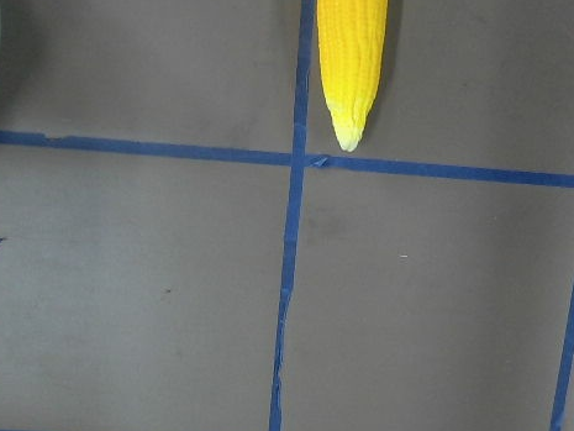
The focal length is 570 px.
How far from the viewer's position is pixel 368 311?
0.455m

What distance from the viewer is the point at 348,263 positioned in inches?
17.71

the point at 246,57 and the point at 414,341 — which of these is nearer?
the point at 246,57

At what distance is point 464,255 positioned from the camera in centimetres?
45.1

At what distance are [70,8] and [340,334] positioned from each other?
1.035 feet

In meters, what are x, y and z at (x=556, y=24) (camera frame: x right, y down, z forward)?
(0.202, -0.143, 0.432)

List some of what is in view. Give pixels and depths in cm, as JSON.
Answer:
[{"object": "corn", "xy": [351, 36], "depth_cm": 39.1}]

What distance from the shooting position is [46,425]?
0.459m

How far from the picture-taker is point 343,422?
0.465 meters

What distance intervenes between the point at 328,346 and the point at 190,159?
183 mm

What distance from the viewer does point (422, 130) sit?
1.441 feet

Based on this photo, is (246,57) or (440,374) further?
(440,374)

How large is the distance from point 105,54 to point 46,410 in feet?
0.926

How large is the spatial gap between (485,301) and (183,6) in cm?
32.4

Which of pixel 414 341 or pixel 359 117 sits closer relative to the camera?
pixel 359 117

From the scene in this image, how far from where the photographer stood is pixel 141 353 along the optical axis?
0.454 metres

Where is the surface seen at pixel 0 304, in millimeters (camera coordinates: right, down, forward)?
(-222, 69, 446)

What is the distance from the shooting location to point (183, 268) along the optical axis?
1.466ft
